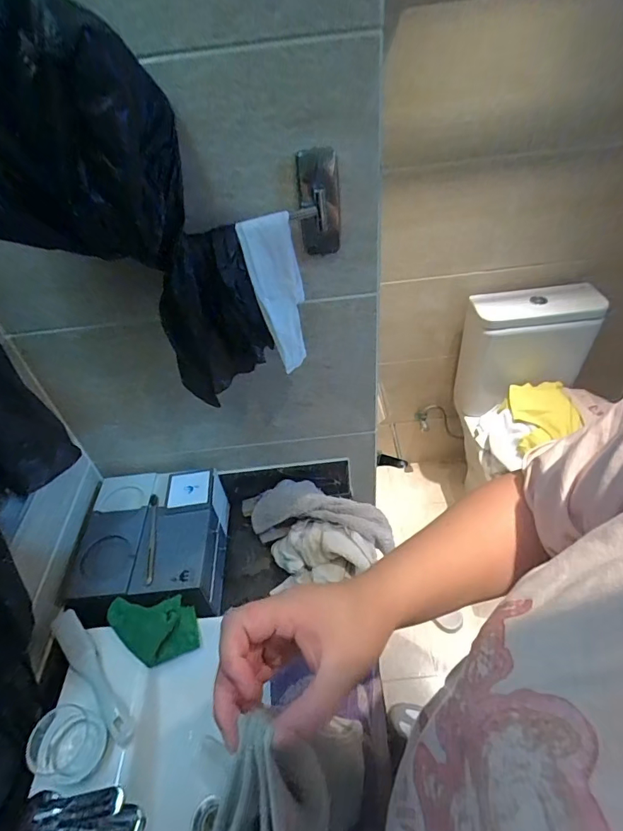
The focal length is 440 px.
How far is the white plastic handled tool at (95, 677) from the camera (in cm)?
61.2
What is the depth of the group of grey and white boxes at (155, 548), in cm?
82.6
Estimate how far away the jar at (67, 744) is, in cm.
54.8
